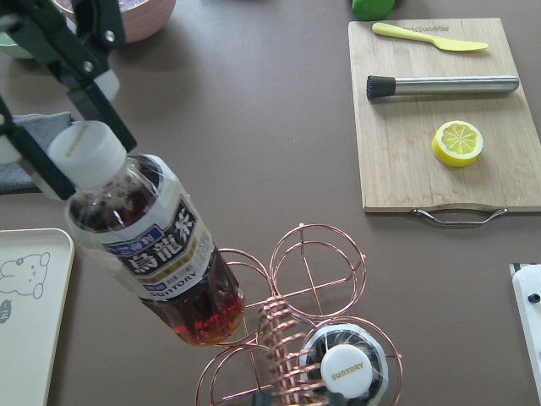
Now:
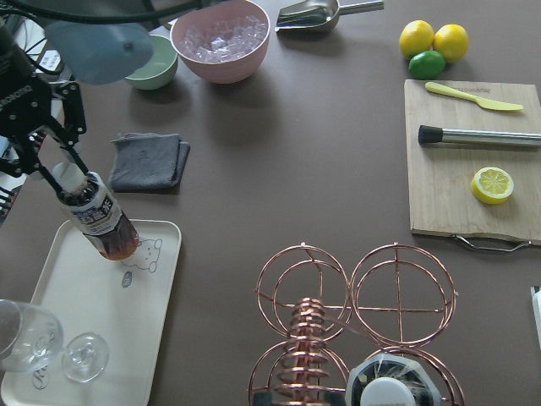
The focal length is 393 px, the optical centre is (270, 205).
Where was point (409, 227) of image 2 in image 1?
[361, 204]
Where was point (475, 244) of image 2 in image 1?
[441, 219]
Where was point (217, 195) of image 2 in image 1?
hidden
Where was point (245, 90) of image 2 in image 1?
[153, 50]
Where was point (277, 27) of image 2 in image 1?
out of view
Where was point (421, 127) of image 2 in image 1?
[369, 78]
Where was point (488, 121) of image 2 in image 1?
[448, 65]
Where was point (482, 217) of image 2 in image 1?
[447, 184]
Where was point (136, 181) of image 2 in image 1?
[15, 177]
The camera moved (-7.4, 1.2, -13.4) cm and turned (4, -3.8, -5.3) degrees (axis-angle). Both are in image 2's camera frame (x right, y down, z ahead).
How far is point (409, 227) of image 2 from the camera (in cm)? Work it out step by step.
Same point in image 1: (361, 204)
Lens distortion: small
Corrected for the turn = (361, 204) rotated by (-4, 3.8, 5.3) degrees = (388, 241)
Shift in x = 388 - 409 = -21 px
Pixels from centre = 388 - 270 = 118 px
Depth = (focal length * move right - pixels from centre * move ahead) / shift = (393 * (-7.4) - 118 * (-13.4)) / (-21) = (-2908.2 - (-1581.2)) / (-21) = -1327 / (-21) = 63.2 cm
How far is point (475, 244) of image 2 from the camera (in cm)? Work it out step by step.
Same point in image 1: (441, 219)
Lens distortion: small
Corrected for the turn = (441, 219) rotated by (-4, 3.8, 5.3) degrees = (471, 265)
Shift in y = 265 - 244 = 21 px
Pixels from centre = 265 - 205 = 60 px
Depth = (focal length * move down - pixels from centre * move ahead) / shift = (393 * 1.2 - 60 * (-13.4)) / 21 = (471.6 - (-804)) / 21 = 1275.6 / 21 = 60.7 cm
